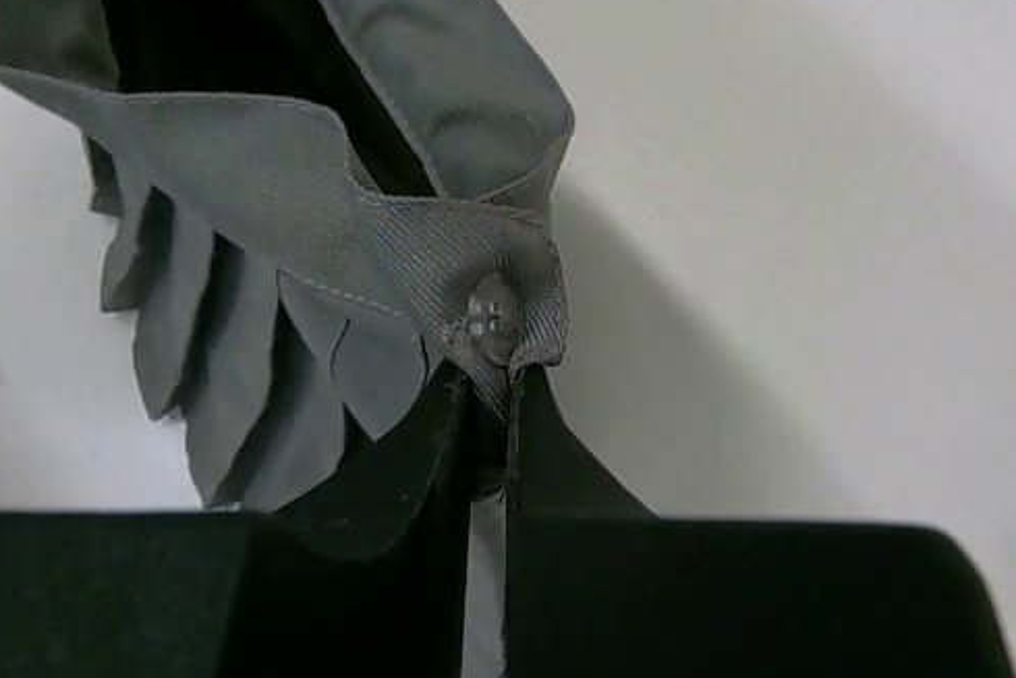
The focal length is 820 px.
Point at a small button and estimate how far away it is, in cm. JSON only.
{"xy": [494, 305], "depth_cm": 13.4}
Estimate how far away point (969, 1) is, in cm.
47.1
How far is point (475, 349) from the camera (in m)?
0.132
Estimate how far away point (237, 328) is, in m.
0.472
